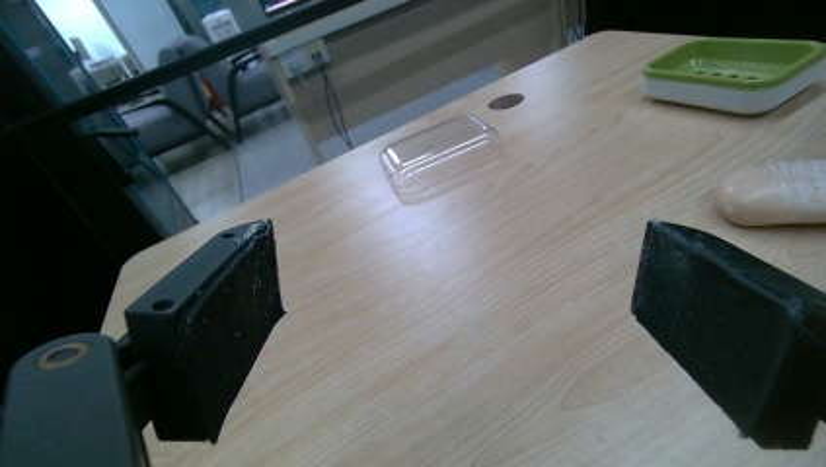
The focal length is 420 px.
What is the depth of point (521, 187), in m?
0.42
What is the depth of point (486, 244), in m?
0.37
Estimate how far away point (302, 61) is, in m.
1.30
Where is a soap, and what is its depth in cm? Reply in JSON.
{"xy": [774, 193], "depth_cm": 27.9}
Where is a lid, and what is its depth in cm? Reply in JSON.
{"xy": [441, 154], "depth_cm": 48.3}
